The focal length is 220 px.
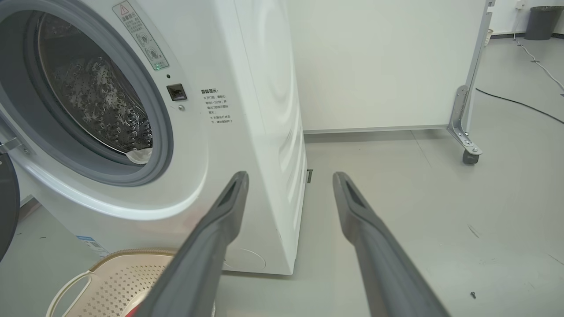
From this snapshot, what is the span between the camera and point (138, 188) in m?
0.444

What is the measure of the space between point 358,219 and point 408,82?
945mm

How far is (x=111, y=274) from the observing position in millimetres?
522

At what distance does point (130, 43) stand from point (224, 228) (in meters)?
0.320

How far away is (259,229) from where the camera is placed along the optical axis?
43.6 centimetres

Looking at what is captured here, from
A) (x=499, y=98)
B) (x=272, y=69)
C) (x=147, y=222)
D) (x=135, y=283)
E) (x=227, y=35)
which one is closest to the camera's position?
(x=227, y=35)

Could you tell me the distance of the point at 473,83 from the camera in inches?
30.00

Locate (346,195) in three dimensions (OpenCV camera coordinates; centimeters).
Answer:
(3.1, 1.0, 9.8)

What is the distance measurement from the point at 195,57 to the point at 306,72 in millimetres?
701

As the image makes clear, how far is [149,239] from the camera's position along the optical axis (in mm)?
528

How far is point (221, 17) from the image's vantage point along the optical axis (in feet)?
0.753

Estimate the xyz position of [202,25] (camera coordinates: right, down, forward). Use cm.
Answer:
(-8.3, -16.1, 23.2)

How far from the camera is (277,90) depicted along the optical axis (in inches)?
17.63

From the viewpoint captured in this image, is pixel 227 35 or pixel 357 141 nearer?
pixel 227 35

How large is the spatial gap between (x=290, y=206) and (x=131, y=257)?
412 mm

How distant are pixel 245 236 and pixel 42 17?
53.5cm

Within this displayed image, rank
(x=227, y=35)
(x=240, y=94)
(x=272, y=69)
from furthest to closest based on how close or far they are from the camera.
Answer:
(x=272, y=69), (x=240, y=94), (x=227, y=35)

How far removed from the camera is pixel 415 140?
38.59 inches

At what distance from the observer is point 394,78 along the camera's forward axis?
0.815m

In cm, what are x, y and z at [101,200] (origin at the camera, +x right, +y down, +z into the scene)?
(-41.0, 6.3, 48.8)

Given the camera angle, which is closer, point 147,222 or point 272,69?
point 272,69

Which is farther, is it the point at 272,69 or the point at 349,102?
the point at 349,102

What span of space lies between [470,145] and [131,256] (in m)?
1.164
